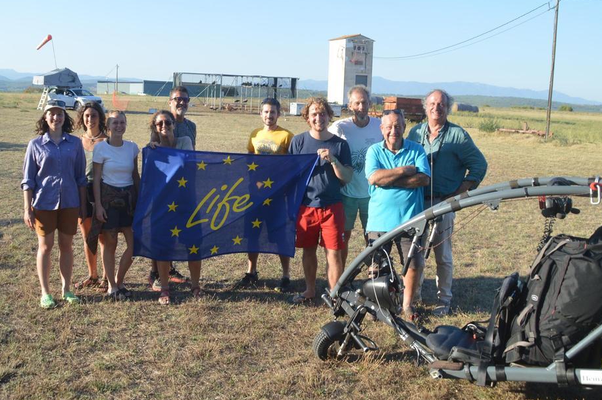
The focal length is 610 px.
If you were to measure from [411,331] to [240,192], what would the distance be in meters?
2.43

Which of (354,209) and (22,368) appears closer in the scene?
(22,368)

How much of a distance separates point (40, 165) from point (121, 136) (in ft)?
2.78

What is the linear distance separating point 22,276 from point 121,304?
151cm

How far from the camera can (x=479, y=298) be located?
6.87 metres

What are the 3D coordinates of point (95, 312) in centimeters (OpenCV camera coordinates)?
(-197, 107, 580)

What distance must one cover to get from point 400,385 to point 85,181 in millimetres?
3457

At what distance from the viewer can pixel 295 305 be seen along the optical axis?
6275 millimetres

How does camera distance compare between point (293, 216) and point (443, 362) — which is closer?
point (443, 362)

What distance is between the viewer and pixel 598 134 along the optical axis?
38.0 metres

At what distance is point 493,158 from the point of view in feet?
70.6

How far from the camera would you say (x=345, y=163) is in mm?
6095

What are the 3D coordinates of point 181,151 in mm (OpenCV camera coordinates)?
(-1221, -493, 6184)

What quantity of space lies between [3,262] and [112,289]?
1916 millimetres

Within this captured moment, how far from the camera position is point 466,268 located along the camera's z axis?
8.10 m

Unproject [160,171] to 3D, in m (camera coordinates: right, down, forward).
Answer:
(-1.44, -0.29, 6.18)

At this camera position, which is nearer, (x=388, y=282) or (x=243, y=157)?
(x=388, y=282)

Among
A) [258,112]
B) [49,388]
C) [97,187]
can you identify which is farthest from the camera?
[258,112]

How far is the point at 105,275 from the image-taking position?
630 centimetres

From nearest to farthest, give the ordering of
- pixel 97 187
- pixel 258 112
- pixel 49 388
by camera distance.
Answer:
pixel 49 388
pixel 97 187
pixel 258 112

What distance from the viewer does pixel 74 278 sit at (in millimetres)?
6910

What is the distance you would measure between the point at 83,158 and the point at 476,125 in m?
38.7

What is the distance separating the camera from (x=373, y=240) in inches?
221
